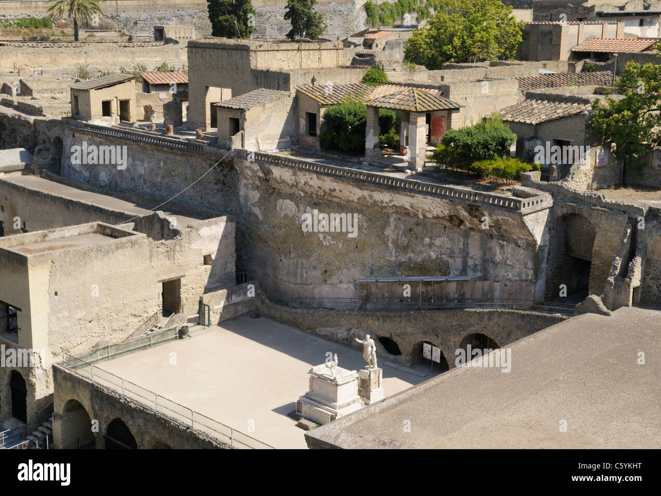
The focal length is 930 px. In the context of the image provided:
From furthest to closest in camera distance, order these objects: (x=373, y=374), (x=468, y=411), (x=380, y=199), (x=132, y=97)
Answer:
(x=132, y=97)
(x=380, y=199)
(x=373, y=374)
(x=468, y=411)

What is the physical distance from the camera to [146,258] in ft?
101

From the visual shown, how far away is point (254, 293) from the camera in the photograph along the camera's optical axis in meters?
33.1

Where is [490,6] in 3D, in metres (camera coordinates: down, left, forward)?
(-12.47, -8.25, 48.10)

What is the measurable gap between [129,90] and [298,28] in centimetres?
2470

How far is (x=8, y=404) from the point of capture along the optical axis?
29.2m

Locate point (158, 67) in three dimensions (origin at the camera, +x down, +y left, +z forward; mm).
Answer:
(-11291, 10738, 58210)

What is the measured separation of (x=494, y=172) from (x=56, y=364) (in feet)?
49.0

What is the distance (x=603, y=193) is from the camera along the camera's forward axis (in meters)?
29.4

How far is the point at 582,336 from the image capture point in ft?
77.7

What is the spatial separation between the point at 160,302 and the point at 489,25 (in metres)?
24.4

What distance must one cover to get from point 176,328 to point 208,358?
6.92 ft

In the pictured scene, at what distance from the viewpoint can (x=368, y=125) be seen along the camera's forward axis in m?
34.1

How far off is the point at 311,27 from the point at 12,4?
2291 centimetres

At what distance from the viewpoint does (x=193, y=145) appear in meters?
36.8

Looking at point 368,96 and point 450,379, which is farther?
point 368,96

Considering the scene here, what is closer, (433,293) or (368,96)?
(433,293)

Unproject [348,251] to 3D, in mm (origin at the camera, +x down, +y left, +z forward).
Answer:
(126, -630, 32188)

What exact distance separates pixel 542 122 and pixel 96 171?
807 inches

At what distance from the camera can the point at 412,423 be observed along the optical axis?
19.1m

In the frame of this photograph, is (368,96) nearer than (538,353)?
No

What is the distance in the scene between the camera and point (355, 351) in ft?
98.1

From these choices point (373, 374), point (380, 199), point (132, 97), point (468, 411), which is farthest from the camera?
point (132, 97)
